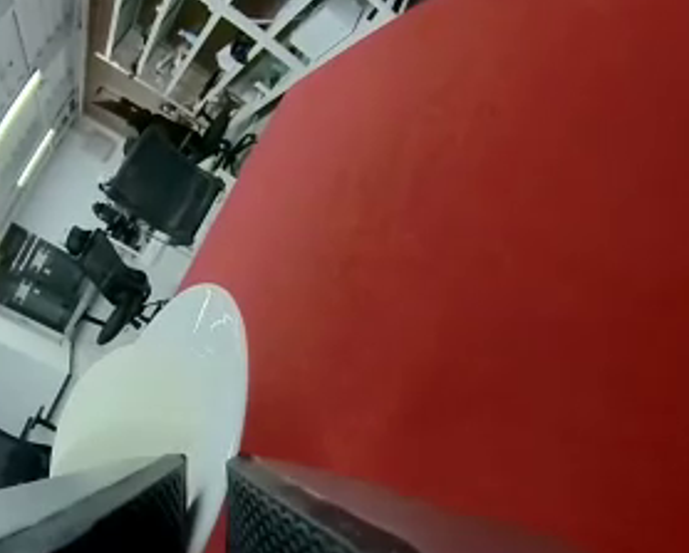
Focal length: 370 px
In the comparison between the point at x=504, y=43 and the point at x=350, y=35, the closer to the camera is the point at x=504, y=43.
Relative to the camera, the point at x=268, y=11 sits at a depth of 2.61 m.
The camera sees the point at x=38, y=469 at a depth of 1.75 m.
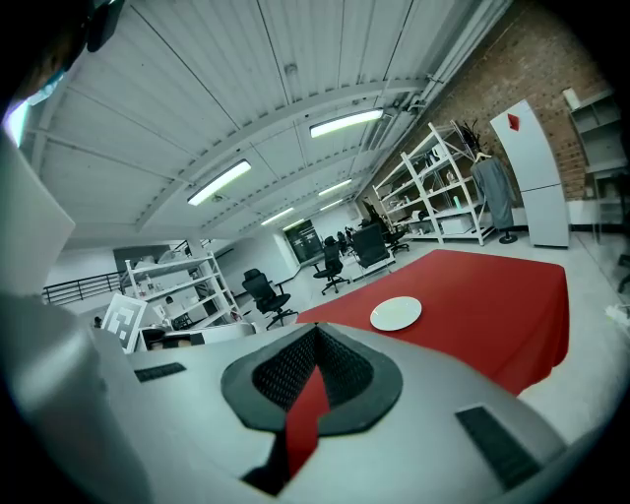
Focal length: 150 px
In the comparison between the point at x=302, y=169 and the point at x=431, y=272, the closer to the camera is the point at x=431, y=272.
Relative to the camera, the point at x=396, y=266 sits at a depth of 2.56 m.
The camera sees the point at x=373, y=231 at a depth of 2.07 m.
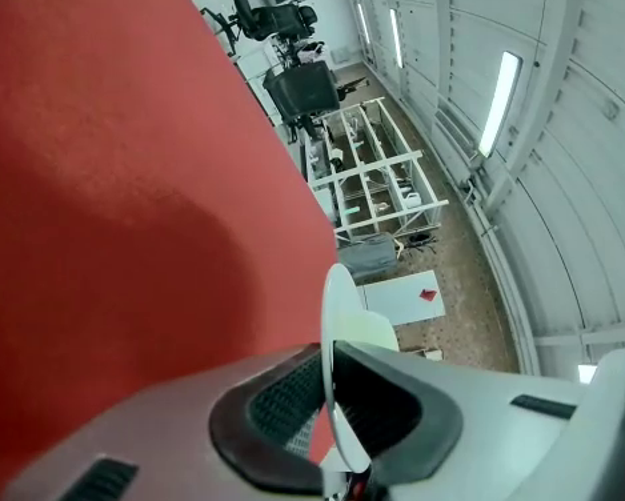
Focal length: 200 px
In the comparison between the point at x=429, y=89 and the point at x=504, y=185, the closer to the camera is the point at x=504, y=185.
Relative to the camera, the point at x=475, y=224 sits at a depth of 2.28 m.
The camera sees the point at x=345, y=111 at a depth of 3.39 m.
